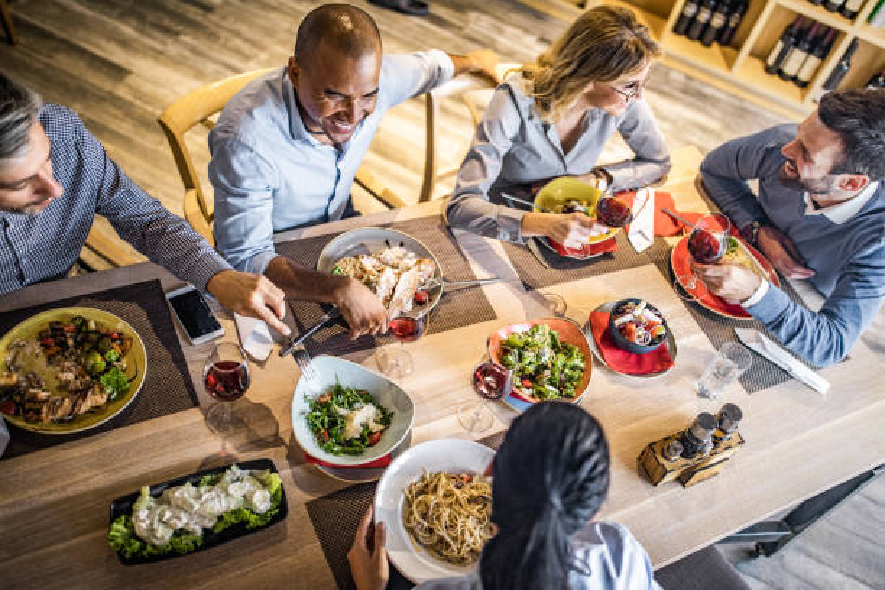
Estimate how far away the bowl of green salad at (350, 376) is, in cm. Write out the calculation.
Edges: (290, 412), (416, 413)
True size across the view ≈ 29.3 cm
Size in the image = sqrt((416 - 290)^2 + (413 - 412)^2) = 126 px
Focal length ≈ 610 px
Depth = focal length * true size / size in the image = 610 * 29.3 / 126 = 141.8 cm
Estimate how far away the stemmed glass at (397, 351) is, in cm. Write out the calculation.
Edges: (412, 312), (392, 378)
True size across the view ≈ 17.7 cm
Size in the image = sqrt((412 - 392)^2 + (378 - 312)^2) = 69 px
Depth = focal length * true size / size in the image = 610 * 17.7 / 69 = 156.5 cm
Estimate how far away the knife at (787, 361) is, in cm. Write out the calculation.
Edges: (736, 327), (828, 391)
True size across the view ≈ 31.6 cm
Size in the image = sqrt((828 - 736)^2 + (391 - 327)^2) = 112 px
Depth = focal length * true size / size in the image = 610 * 31.6 / 112 = 172.1 cm
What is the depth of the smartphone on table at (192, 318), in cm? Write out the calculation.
Edges: (180, 287), (208, 341)
True size across the view ≈ 15.4 cm
Size in the image = sqrt((208 - 180)^2 + (341 - 287)^2) = 61 px
Depth = focal length * true size / size in the image = 610 * 15.4 / 61 = 154.0 cm
